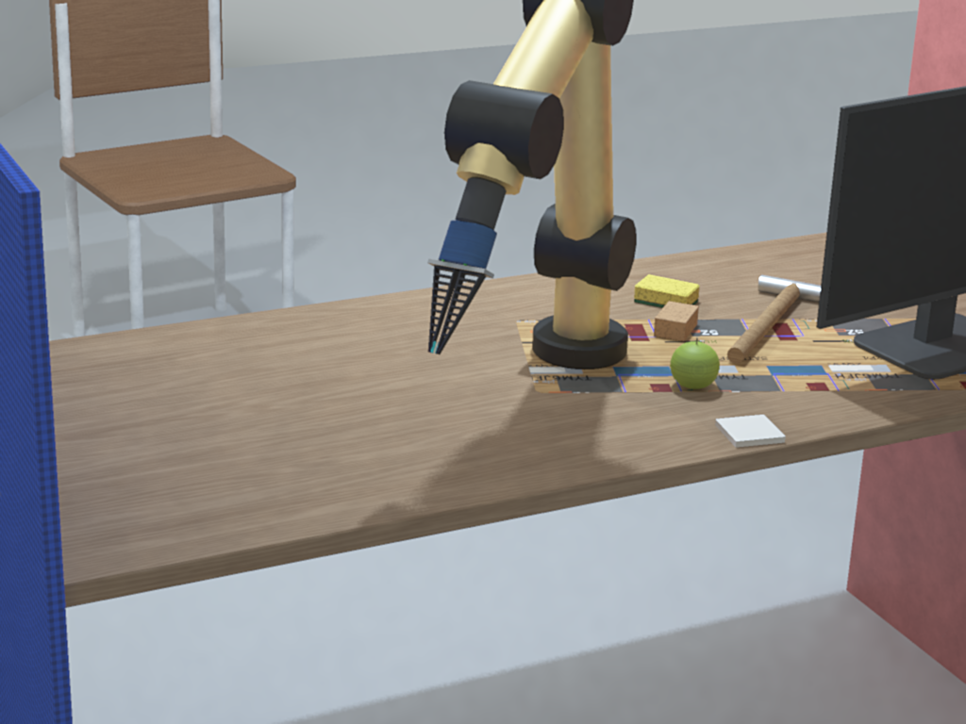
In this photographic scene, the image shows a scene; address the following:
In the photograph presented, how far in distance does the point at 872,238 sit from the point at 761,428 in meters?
0.33

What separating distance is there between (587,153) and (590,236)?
0.419 ft

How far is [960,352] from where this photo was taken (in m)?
2.75

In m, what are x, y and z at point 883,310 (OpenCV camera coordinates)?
(0.567, -0.073, 2.681)

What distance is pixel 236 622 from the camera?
11.269ft

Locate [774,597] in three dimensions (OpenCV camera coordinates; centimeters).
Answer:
(55.0, 44.5, 358.3)

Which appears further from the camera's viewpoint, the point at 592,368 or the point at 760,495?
the point at 760,495

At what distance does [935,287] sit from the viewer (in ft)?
8.95

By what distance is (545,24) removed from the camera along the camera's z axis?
2.38 metres

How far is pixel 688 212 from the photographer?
567.5 centimetres

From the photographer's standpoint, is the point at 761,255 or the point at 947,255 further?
the point at 761,255

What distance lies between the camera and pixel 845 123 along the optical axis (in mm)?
2508

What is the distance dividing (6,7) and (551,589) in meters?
3.60

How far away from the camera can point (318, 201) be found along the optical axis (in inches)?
222.75

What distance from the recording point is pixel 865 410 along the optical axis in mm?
2573

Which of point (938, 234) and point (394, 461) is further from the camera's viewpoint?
point (938, 234)

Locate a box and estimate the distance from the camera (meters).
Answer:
(675, 320), 2.770 meters

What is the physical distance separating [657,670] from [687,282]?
2.565 ft

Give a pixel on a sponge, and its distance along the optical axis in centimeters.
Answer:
(665,291), 288.6 centimeters
